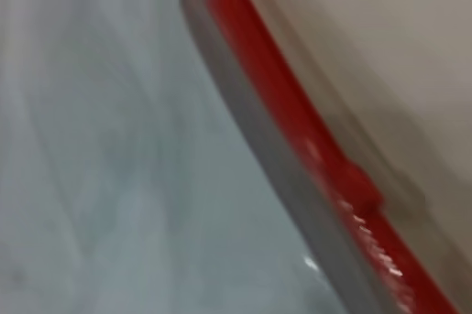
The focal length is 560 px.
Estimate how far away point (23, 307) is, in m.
0.277
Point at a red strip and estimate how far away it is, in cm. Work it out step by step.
Pixel: (342, 180)
Edge pixels: (334, 204), (370, 180)
Size in pixels = sqrt((370 - 334)^2 + (204 - 180)^2) = 43 px
True size: about 1.0 cm
Depth = focal length * true size / size in pixels = 560 * 1.0 / 43 = 13.0 cm
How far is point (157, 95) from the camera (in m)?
0.213
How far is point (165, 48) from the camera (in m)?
0.212
